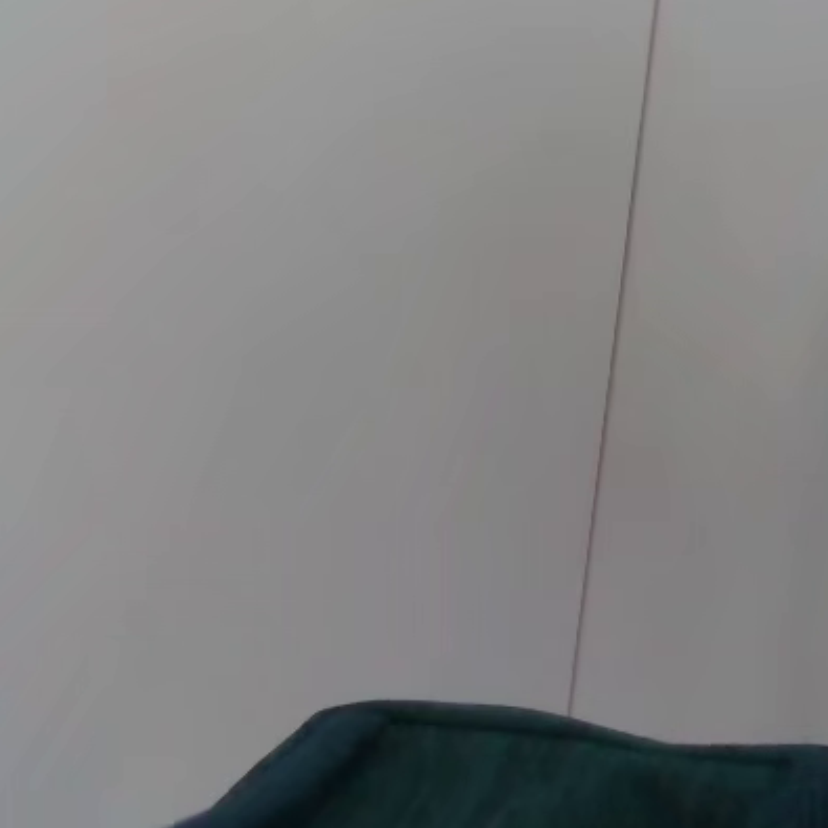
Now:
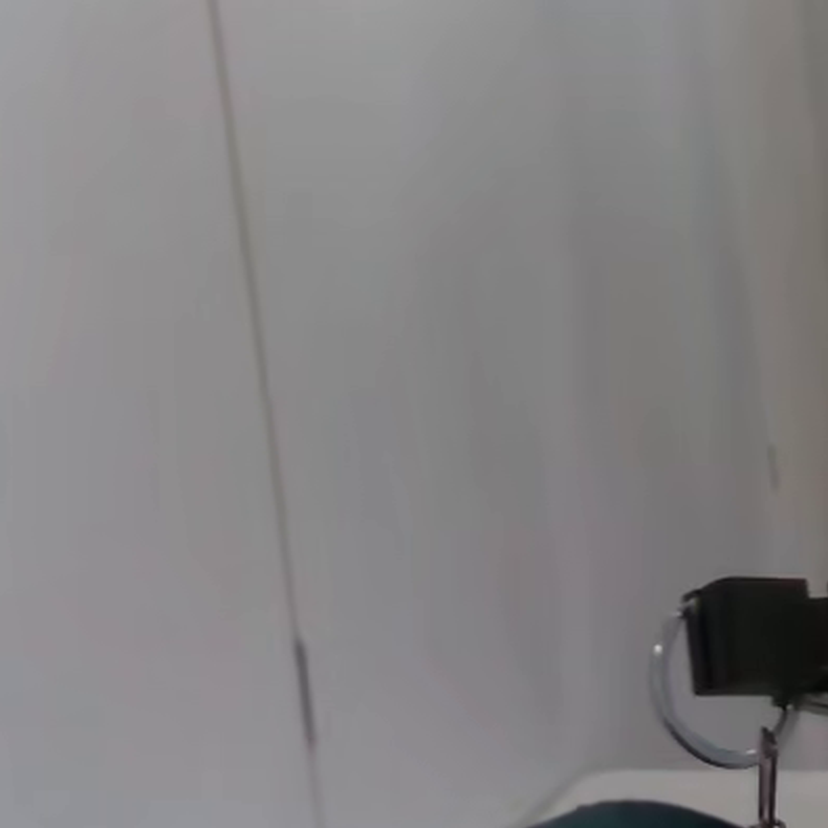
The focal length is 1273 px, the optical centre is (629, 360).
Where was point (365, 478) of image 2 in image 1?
[662, 622]
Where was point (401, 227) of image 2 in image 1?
[745, 413]
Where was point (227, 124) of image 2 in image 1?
[617, 297]
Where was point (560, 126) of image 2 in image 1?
out of view
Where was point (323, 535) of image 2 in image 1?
[614, 659]
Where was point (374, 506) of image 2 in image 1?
[664, 649]
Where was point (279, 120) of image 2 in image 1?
[661, 302]
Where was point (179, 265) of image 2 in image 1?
[551, 398]
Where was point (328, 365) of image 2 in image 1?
[652, 514]
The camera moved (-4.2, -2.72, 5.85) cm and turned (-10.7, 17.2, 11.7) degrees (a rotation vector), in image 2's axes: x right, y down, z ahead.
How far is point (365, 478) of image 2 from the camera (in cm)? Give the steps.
In image 1: (662, 622)
Lens distortion: small
Corrected for the turn = (662, 622) rotated by (10.7, -17.2, -11.7) degrees = (306, 413)
Parallax in y = 413 - 478 = -65 px
Pixels from centre = 413 - 360 = 53 px
Depth = (focal length * move down - pixels from centre * move ahead) / parallax = (1273 * (-2.72) - 53 * 5.85) / (-65) = (-3462.56 - 310.05) / (-65) = -3772.61 / (-65) = 58.0 cm
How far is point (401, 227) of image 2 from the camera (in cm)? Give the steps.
In image 1: (745, 413)
Lens distortion: small
Corrected for the turn = (745, 413) rotated by (10.7, -17.2, -11.7) degrees = (343, 187)
Parallax in x = 343 - 401 = -58 px
Pixels from centre = 343 - 629 = -286 px
Depth = (focal length * move right - pixels from centre * move ahead) / parallax = (1273 * (-4.2) - (-286) * 5.85) / (-58) = (-5346.6 - (-1673.1)) / (-58) = -3673.5 / (-58) = 63.3 cm
